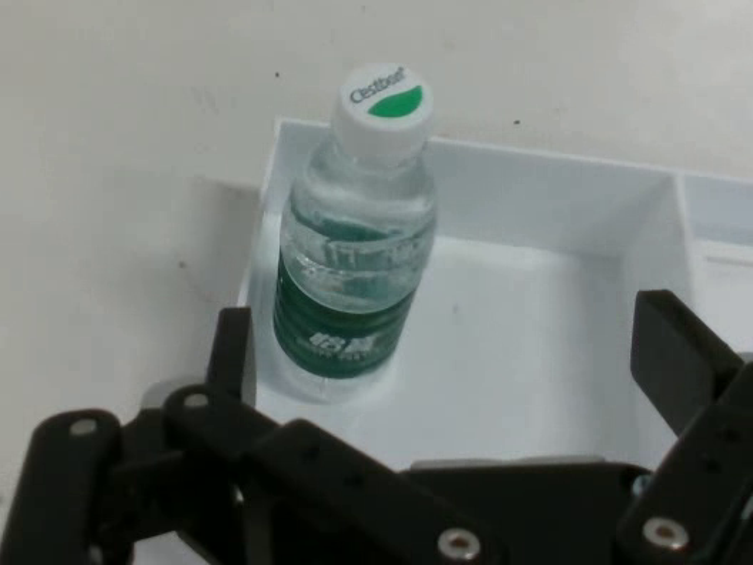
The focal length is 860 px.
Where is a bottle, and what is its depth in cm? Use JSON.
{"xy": [358, 221], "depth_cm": 29.1}
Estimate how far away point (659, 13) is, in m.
0.580
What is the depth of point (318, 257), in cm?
30.0
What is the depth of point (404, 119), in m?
0.263
